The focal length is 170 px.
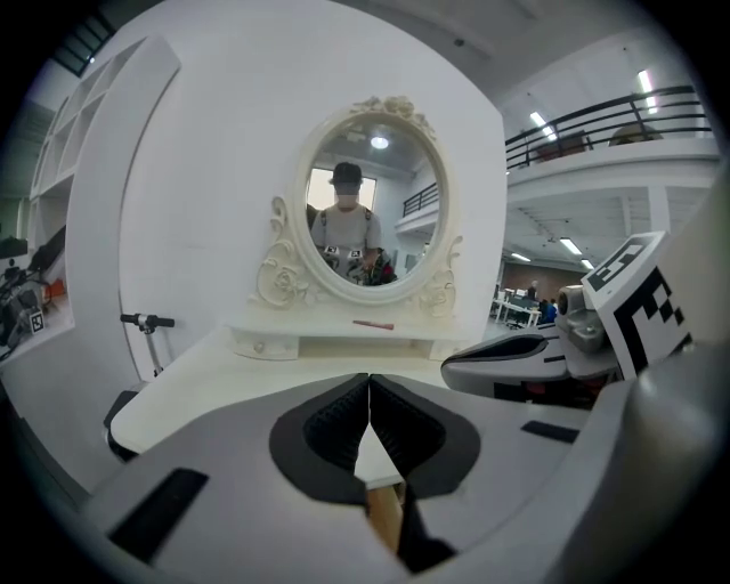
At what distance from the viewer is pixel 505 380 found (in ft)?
0.289

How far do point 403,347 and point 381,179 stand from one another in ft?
1.857

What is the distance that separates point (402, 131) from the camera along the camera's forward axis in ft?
1.512

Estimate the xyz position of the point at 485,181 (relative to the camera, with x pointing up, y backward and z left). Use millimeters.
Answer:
(468, -589, -510)

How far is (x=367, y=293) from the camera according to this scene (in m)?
0.521

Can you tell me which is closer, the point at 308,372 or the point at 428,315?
the point at 308,372

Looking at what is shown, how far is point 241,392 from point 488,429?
38.8 cm

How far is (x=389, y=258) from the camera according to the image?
558 millimetres

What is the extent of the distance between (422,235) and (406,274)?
0.149 m

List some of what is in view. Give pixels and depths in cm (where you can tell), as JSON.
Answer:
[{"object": "oval ornate mirror", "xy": [375, 201]}, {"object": "pink stick", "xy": [367, 323], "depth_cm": 48.2}]

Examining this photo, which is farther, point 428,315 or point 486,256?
point 486,256

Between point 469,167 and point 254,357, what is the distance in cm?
96.2

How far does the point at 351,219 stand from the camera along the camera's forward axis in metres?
0.511

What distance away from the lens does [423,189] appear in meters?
0.542

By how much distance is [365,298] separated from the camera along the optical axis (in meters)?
0.519

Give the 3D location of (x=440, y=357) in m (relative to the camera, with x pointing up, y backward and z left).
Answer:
(-0.214, -0.498, -0.230)

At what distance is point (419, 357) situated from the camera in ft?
1.675

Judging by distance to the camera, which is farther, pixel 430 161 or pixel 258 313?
pixel 430 161
